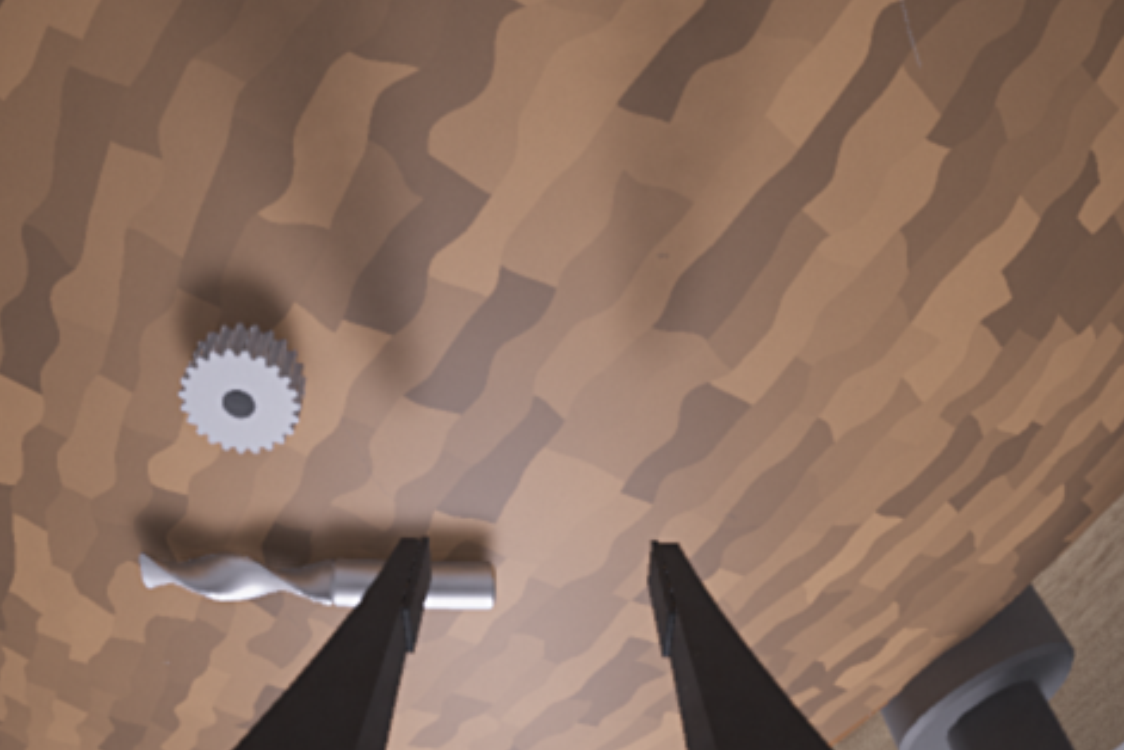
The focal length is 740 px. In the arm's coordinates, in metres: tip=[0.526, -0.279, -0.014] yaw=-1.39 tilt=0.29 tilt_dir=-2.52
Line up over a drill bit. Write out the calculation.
Drill bit: at (320, 579)
Where the gripper would land: (526, 477)
Offset right in the picture: about -0.051 m
Offset up in the picture: about -0.023 m
Picture right, in the arm's axes = (cos(yaw), sin(yaw)) = (cos(-1.39), sin(-1.39)) = (0.180, -0.984)
Picture up, in the arm's axes = (-sin(yaw), cos(yaw)) = (0.984, 0.180)
Move = offset right * picture right + offset up * picture up = -0.051 * (0.180, -0.984) + (-0.023) * (0.984, 0.180) = (-0.032, 0.046) m
Goal = tip + move = (0.526, -0.279) + (-0.032, 0.046) = (0.494, -0.233) m
Length of the move = sqrt((-0.032)^2 + 0.046^2) = 0.056 m
Lined up already (within 0.02 m)? 0.056 >= 0.02, so no
